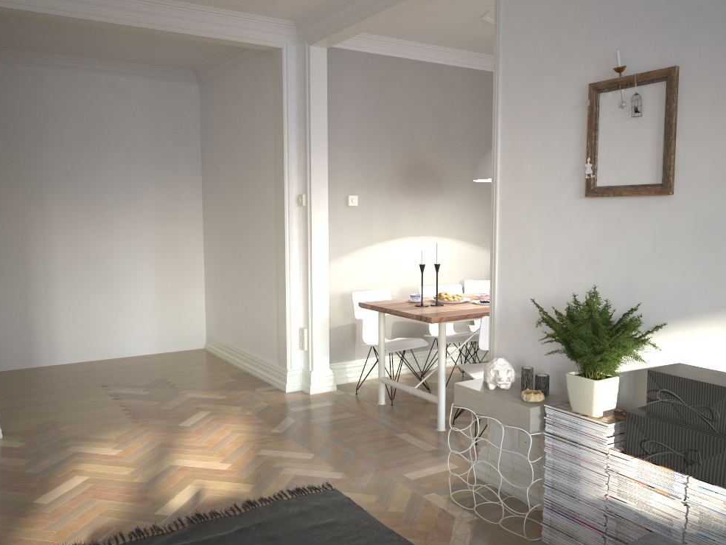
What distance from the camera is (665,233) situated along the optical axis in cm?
248

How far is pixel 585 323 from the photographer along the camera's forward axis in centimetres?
245

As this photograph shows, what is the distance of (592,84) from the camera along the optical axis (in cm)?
271

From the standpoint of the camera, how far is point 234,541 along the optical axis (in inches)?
108

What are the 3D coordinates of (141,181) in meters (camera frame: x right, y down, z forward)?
(-2.14, -0.88, 6.34)

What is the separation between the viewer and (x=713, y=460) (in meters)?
2.10

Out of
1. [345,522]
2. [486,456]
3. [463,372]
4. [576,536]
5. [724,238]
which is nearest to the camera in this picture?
[724,238]

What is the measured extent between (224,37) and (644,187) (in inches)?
128

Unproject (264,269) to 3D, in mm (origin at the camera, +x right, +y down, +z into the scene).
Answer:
(-817, -24, 5416)

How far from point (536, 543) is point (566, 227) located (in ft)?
4.44

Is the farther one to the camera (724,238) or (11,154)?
(11,154)

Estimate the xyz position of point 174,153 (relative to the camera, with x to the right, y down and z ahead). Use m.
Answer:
(-1.86, -1.18, 6.48)

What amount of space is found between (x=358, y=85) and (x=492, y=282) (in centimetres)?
260

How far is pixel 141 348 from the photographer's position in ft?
21.2

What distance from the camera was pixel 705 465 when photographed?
2.12 metres

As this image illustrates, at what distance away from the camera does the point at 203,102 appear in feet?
21.3

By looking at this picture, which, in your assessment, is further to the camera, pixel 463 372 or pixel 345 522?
pixel 463 372

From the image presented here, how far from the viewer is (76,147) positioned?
6.01 metres

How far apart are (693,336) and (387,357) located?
133 inches

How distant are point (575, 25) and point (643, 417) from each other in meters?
1.64

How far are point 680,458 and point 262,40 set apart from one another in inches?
155

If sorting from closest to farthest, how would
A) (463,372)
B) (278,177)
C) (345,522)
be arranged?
(345,522) → (278,177) → (463,372)

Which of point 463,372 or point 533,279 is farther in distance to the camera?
point 463,372
